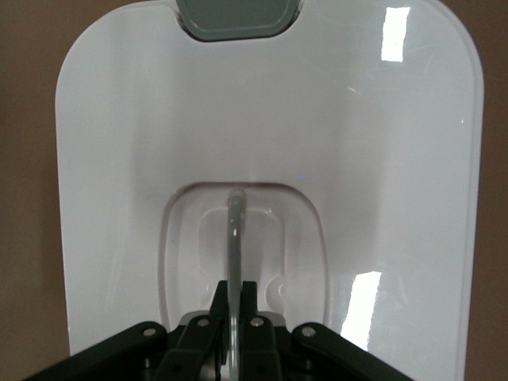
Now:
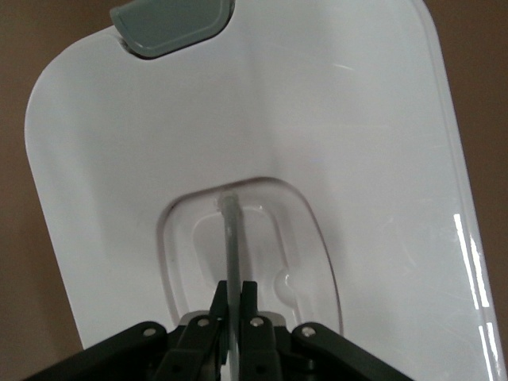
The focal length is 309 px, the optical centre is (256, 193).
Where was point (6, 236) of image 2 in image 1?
[28, 170]
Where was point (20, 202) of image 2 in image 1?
[48, 146]
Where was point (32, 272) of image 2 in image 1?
[41, 208]
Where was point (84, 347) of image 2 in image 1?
[81, 313]
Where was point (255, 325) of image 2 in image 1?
on the gripper
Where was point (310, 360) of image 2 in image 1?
on the gripper
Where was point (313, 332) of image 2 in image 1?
on the gripper
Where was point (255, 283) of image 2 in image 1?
on the gripper
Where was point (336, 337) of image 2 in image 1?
on the gripper
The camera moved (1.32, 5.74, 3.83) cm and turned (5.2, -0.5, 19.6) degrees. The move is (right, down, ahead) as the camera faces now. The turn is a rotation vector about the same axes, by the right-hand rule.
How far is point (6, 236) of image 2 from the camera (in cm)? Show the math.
Same point in image 1: (28, 170)
Lens distortion: small
Without the rotation = (28, 170) rotated by (-5.2, 0.5, -19.6) degrees = (40, 275)
Shift in y = 275 − 236 = 39 px
Pixels from centre = 275 − 193 = 82 px
Depth = (focal length × move down − pixels from centre × move ahead) ÷ shift = (309 × 5.74 − 82 × 3.83) ÷ 39 = (1773.66 − 314.06) ÷ 39 = 1459.6 ÷ 39 = 37.4 cm
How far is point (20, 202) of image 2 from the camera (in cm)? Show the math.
Same point in image 1: (48, 146)
Lens distortion: small
Without the rotation = (48, 146) rotated by (-5.2, 0.5, -19.6) degrees = (53, 245)
Shift in y = 245 − 202 = 43 px
Pixels from centre = 245 − 193 = 52 px
Depth = (focal length × move down − pixels from centre × move ahead) ÷ shift = (309 × 5.74 − 52 × 3.83) ÷ 43 = (1773.66 − 199.16) ÷ 43 = 1574.5 ÷ 43 = 36.6 cm
